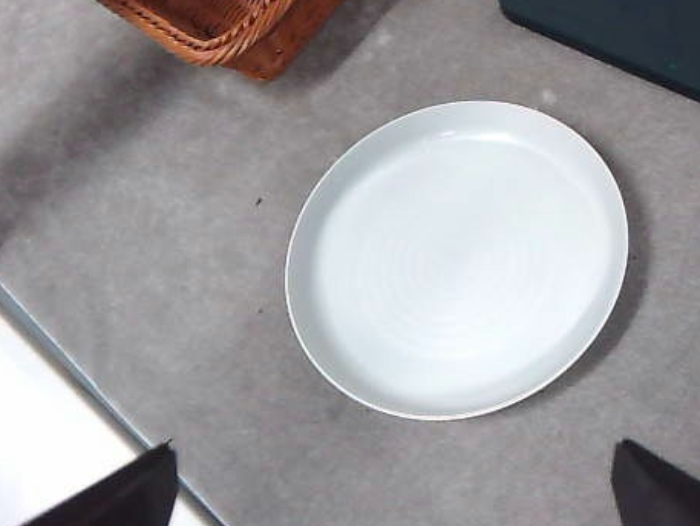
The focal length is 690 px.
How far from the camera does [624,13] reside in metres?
0.401

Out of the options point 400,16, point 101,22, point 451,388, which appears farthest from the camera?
point 101,22

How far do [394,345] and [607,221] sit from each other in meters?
0.128

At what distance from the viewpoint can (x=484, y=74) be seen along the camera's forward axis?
426mm

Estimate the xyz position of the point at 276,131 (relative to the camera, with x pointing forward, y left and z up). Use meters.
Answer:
(0.471, 0.049, 0.088)

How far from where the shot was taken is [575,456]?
31.4 cm

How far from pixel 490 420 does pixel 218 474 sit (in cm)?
15.4

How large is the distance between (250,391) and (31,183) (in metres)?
0.269

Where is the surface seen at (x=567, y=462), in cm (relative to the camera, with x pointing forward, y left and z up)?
(31.4, -10.2, -9.3)

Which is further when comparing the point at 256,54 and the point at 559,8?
the point at 256,54

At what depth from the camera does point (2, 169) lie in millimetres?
561

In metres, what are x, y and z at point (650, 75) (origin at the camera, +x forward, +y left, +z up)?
(0.377, -0.165, 0.103)

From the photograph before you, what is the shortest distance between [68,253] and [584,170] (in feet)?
1.142

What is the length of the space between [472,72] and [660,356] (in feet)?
0.687

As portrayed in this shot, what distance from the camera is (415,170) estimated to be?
410mm

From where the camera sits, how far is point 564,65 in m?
0.407

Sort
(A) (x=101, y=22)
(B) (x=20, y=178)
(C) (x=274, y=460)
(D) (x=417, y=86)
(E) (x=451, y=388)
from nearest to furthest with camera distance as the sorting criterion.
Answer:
(E) (x=451, y=388) < (C) (x=274, y=460) < (D) (x=417, y=86) < (B) (x=20, y=178) < (A) (x=101, y=22)

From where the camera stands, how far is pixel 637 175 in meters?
0.361

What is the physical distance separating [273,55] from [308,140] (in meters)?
0.064

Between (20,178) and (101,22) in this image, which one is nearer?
(20,178)

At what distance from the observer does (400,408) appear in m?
0.342

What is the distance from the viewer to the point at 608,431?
1.027 feet

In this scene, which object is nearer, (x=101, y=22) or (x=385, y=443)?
(x=385, y=443)
